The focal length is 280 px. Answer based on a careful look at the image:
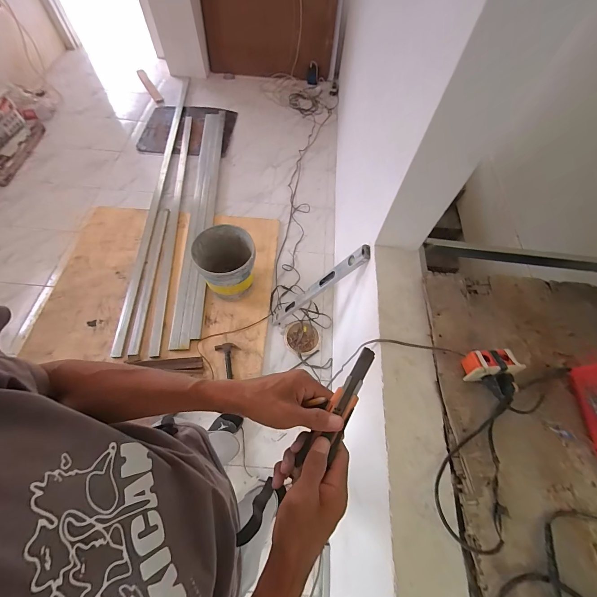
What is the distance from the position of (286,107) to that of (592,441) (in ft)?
8.815

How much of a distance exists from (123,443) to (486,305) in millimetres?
865

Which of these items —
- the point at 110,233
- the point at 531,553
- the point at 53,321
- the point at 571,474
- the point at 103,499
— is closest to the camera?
the point at 103,499

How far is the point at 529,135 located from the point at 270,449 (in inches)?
97.24

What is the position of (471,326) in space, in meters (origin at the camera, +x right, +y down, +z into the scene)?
(0.461, 0.075, 0.742)

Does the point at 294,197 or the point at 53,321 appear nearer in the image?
the point at 53,321

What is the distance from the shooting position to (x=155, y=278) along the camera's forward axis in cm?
161.5

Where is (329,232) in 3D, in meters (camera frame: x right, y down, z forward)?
(0.198, -0.424, 1.793)

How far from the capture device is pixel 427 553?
1.786 feet

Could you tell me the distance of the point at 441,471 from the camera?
0.592 meters

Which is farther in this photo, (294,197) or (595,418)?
(294,197)

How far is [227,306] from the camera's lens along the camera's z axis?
151.5 cm

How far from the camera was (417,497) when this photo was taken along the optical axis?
0.577 metres

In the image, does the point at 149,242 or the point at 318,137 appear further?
the point at 318,137

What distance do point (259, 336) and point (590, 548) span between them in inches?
49.32

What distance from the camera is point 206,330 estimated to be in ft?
4.788

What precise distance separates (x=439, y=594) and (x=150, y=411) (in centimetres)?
63.0

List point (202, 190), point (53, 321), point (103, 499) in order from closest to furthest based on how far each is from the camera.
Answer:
1. point (103, 499)
2. point (53, 321)
3. point (202, 190)

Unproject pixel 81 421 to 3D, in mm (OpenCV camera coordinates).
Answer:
(-215, 122, 276)

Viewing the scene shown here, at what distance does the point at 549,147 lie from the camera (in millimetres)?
1827

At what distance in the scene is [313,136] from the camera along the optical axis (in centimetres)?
217.1

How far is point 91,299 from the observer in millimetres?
1496

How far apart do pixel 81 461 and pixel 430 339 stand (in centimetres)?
72.4
